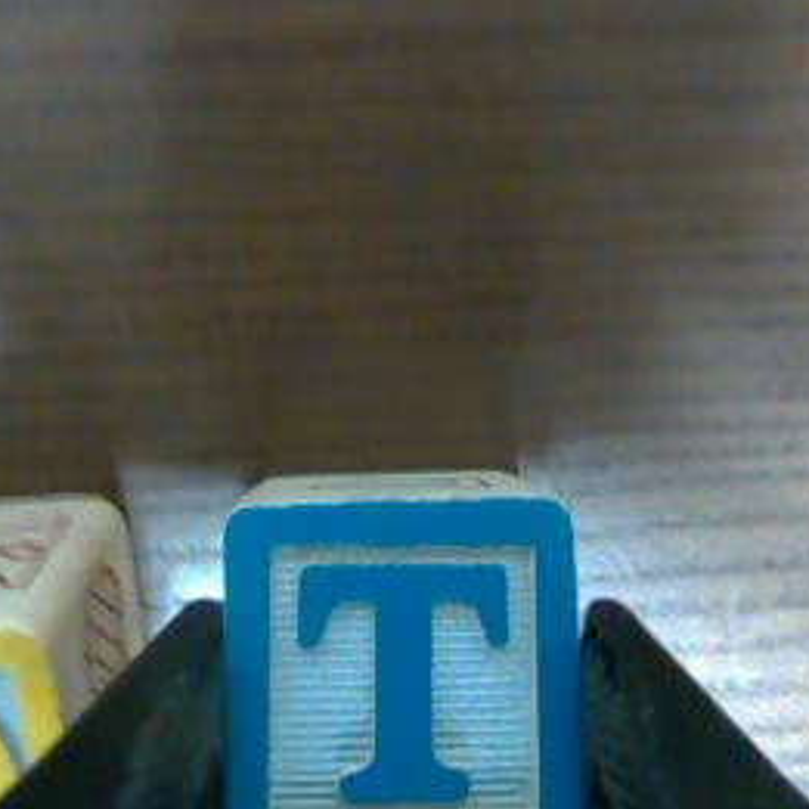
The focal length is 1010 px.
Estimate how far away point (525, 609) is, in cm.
8.2
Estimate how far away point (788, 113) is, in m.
0.106
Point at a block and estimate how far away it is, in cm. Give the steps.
Pixel: (398, 571)
Opposite edges: (227, 670), (575, 662)
Span in pixels = sqrt((575 - 227)^2 + (670 - 662)^2) = 348 px
Physical span ≈ 2.8 cm
Depth = focal length * physical span / span in pixels = 1010 * 2.8 / 348 = 8.1 cm
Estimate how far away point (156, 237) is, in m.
0.107
